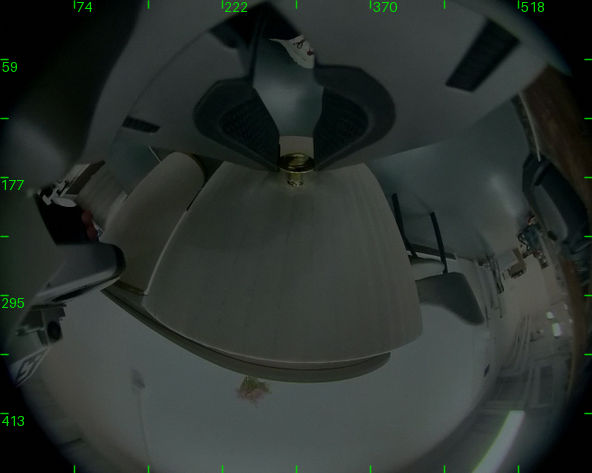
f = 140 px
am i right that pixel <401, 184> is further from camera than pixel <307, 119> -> yes
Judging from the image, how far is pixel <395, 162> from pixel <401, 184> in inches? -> 7.0 inches
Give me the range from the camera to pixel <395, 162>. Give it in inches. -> 24.7 inches
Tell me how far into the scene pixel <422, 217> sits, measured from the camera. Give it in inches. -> 36.4 inches
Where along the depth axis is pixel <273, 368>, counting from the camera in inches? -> 5.3 inches
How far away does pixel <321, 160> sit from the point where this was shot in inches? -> 3.3 inches
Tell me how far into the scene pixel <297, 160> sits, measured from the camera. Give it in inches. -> 3.8 inches
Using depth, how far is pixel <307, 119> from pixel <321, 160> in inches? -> 26.9 inches
